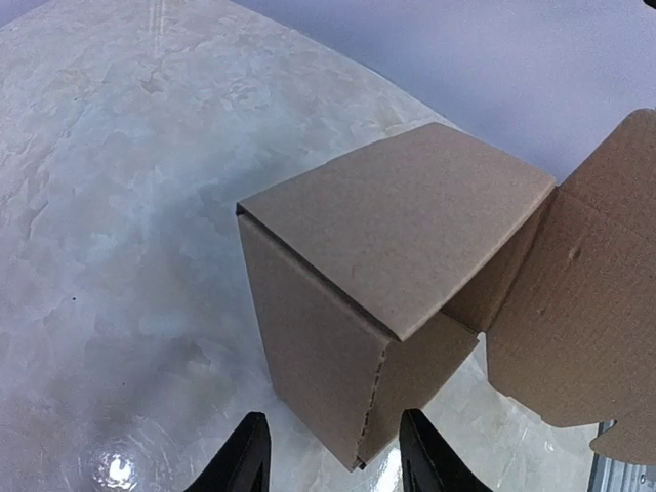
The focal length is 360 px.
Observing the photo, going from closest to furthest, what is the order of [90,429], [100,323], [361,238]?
[361,238] < [90,429] < [100,323]

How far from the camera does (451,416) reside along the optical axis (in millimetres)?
194

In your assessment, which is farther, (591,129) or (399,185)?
(591,129)

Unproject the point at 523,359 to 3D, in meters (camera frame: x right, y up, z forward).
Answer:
(0.110, -0.064, 0.179)

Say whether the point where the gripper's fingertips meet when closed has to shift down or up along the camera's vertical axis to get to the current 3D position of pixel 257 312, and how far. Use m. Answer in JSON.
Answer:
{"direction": "up", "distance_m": 0.028}

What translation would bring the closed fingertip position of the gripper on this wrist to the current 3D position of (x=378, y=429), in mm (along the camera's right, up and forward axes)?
(20, -28, 47)

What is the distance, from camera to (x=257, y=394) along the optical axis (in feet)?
0.550

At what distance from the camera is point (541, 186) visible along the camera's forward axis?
113 millimetres

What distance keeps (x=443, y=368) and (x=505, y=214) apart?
0.350ft

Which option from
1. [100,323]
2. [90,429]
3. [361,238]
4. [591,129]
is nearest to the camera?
[361,238]

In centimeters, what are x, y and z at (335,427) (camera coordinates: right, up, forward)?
(0.2, -6.6, 12.2)

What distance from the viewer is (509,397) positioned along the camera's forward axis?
21.3cm

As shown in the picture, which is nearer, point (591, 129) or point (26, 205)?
point (26, 205)

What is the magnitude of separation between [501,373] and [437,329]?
0.058 meters

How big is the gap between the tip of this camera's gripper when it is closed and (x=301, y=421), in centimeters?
8.3

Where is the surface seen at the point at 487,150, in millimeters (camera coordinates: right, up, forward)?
(63, 38, 131)

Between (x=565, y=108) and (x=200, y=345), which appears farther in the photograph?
(x=565, y=108)

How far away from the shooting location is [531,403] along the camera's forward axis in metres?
0.191

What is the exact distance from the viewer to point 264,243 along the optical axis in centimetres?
9.2

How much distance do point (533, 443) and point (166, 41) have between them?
0.446 metres

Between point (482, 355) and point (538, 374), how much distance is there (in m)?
0.051

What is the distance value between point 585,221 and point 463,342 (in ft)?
0.324

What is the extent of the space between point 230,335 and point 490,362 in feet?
0.509

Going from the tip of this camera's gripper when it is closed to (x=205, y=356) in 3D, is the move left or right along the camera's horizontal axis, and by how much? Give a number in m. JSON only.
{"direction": "left", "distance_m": 0.063}

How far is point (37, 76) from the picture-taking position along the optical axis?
0.686 feet

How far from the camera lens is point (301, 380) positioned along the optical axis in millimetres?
125

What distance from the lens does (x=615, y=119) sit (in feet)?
1.031
